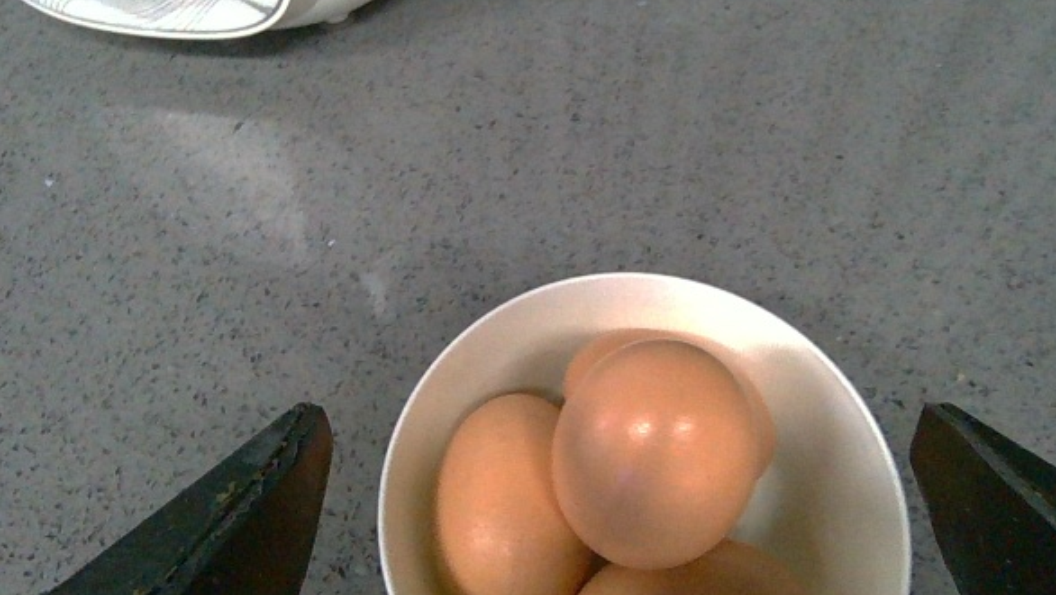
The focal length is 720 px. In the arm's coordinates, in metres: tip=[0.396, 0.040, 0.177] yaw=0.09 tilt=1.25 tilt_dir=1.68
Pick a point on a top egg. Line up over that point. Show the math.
Top egg: at (660, 453)
Where the gripper would land: (600, 562)
Error right in the picture ≈ 0.011 m
Error up in the picture ≈ 0.012 m
Picture right, in the arm's axes = (cos(yaw), sin(yaw)) = (cos(0.09), sin(0.09)) = (0.996, 0.090)
Picture up, in the arm's axes = (-sin(yaw), cos(yaw)) = (-0.090, 0.996)
Move = error right · picture right + error up · picture up = 0.011 · (0.996, 0.090) + 0.012 · (-0.090, 0.996) = (0.010, 0.013) m
Goal = tip + move = (0.396, 0.040) + (0.010, 0.013) = (0.406, 0.053) m
Length of the move = √(0.010² + 0.013²) = 0.016 m
Already lined up (within 0.02 m)? 0.016 < 0.02, so yes
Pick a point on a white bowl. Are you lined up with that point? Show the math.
White bowl: at (862, 496)
Where the gripper would land: (600, 562)
Error right in the picture ≈ 0.061 m
Error up in the picture ≈ 0.020 m
Picture right, in the arm's axes = (cos(yaw), sin(yaw)) = (cos(0.09), sin(0.09)) = (0.996, 0.090)
Picture up, in the arm's axes = (-sin(yaw), cos(yaw)) = (-0.090, 0.996)
Move = error right · picture right + error up · picture up = 0.061 · (0.996, 0.090) + 0.020 · (-0.090, 0.996) = (0.059, 0.025) m
Goal = tip + move = (0.396, 0.040) + (0.059, 0.025) = (0.455, 0.065) m
Length of the move = √(0.059² + 0.025²) = 0.064 m
Lined up (within 0.02 m)? 0.064 ≥ 0.02, so no
